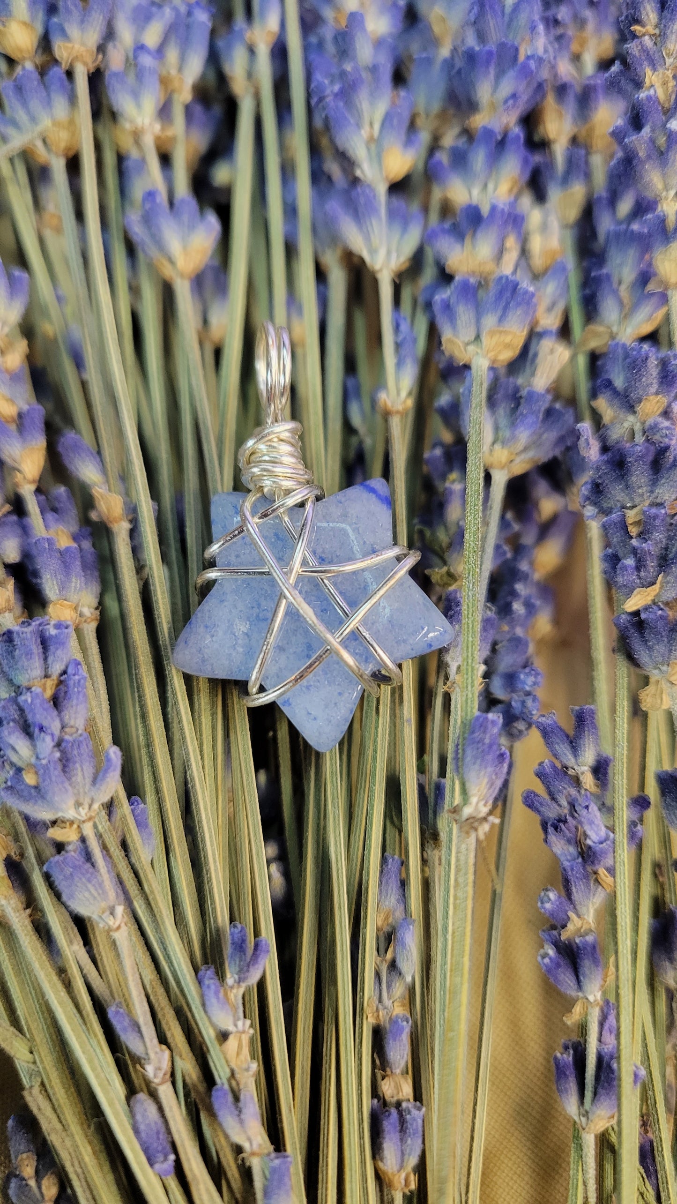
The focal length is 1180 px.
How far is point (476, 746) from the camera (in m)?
0.116
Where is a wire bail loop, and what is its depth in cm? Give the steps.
Position in the image: (277, 434)
Opposite edges: (270, 322), (275, 498)
Size in pixels = sqrt((275 - 270)^2 + (498 - 322)^2) = 176 px
Real size: about 1.9 cm
Distance from the camera = focal length * real size / size in pixels = 1180 * 1.9 / 176 = 12.7 cm
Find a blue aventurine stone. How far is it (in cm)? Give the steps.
Position in the image: (296, 644)
Opposite edges: (183, 671), (395, 563)
Size in pixels = sqrt((395 - 183)^2 + (671 - 563)^2) = 238 px
Real size: about 2.6 cm
Distance from the camera = focal length * real size / size in pixels = 1180 * 2.6 / 238 = 12.9 cm
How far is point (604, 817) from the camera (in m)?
0.123
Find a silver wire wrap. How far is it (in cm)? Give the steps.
Position in the image: (289, 491)
Opposite edges: (260, 329), (372, 694)
Size in pixels = sqrt((372 - 260)^2 + (694 - 329)^2) = 382 px
Real size: about 4.1 cm
Distance from the camera = focal length * real size / size in pixels = 1180 * 4.1 / 382 = 12.7 cm
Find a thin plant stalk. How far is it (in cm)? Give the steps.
Position in the image: (146, 527)
Opposite edges: (74, 70), (224, 955)
Size in pixels = sqrt((224 - 74)^2 + (955 - 70)^2) = 898 px
Real size: about 9.7 cm
Distance from the camera = focal length * real size / size in pixels = 1180 * 9.7 / 898 = 12.7 cm
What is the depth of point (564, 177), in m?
0.148
